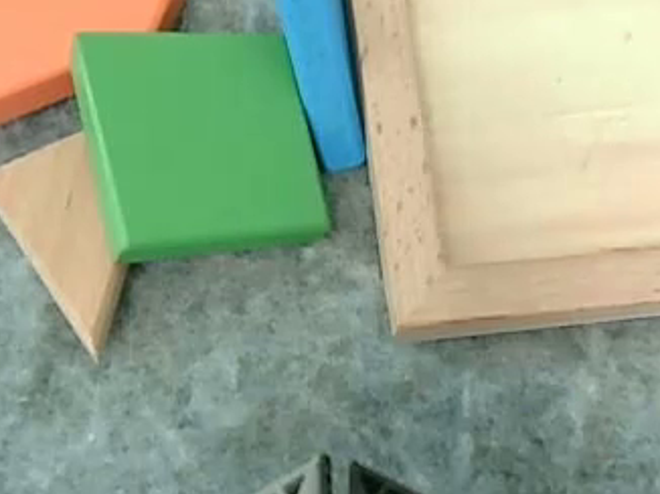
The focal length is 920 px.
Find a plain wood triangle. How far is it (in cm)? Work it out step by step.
Pixel: (63, 237)
Opposite edges: (29, 154), (107, 332)
Apparent span = √((107 - 29)² + (332 - 154)²) = 194 px
Physical span ≈ 3.3 cm
Distance = focal length × physical span / apparent span = 920 × 3.3 / 194 = 15.6 cm
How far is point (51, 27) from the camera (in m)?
0.160
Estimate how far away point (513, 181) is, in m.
0.165
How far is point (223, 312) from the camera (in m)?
0.156
